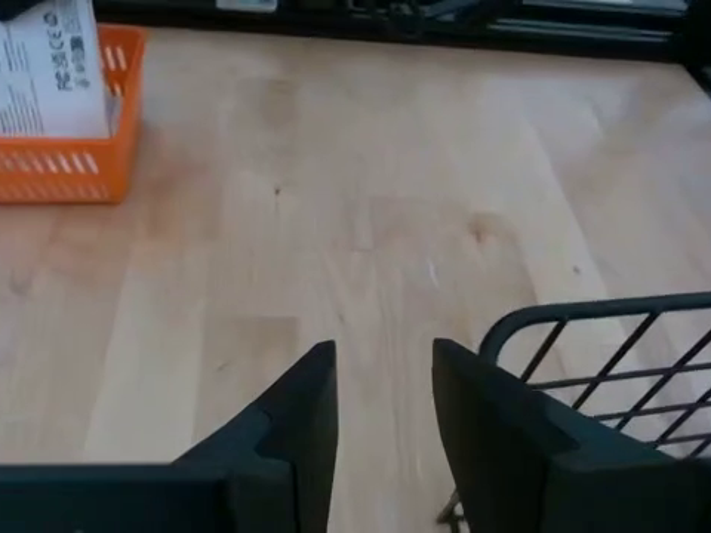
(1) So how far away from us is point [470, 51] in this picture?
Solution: 0.435 metres
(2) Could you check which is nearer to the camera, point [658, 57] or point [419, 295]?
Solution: Point [419, 295]
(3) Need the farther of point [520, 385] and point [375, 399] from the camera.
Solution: Point [375, 399]
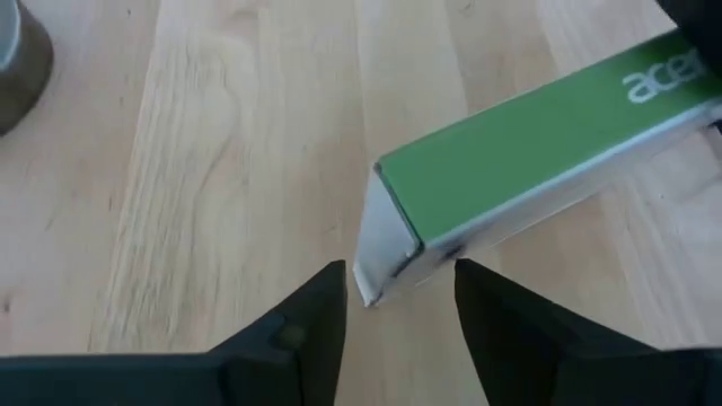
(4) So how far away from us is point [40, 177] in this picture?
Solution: 0.137 metres
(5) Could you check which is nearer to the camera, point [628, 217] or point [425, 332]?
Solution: Point [425, 332]
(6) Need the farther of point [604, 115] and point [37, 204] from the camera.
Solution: Point [37, 204]
